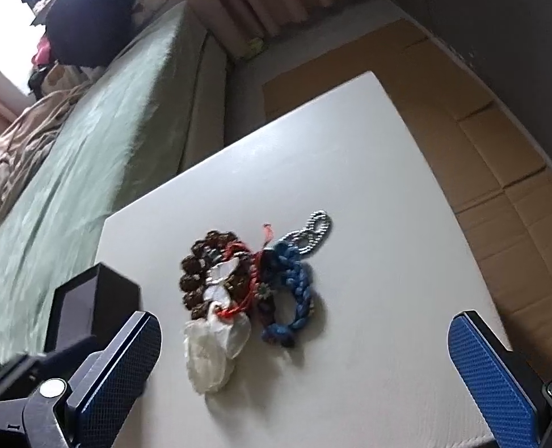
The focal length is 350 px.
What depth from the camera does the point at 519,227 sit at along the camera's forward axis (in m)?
0.582

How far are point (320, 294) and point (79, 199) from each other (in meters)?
0.594

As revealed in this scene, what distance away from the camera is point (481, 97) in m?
0.793

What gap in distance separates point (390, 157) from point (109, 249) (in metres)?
0.390

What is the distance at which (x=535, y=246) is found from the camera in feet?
1.783

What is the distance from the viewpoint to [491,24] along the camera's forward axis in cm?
59.0

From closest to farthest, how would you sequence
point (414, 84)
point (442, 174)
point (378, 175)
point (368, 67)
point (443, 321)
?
point (443, 321)
point (378, 175)
point (442, 174)
point (414, 84)
point (368, 67)

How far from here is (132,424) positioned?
0.275 meters

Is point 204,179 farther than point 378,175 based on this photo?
Yes

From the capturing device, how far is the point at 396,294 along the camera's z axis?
219 mm

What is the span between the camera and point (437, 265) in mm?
212

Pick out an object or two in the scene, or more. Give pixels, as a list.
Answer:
- black box (92,308)

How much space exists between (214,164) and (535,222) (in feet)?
2.027

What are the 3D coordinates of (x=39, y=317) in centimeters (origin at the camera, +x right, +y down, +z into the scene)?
(-41.0, 16.1, 48.7)

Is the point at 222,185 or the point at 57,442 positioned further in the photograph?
the point at 222,185

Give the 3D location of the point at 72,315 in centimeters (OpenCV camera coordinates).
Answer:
(-25.2, 11.2, 36.9)

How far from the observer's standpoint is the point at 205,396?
0.256 m

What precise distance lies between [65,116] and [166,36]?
0.649 meters
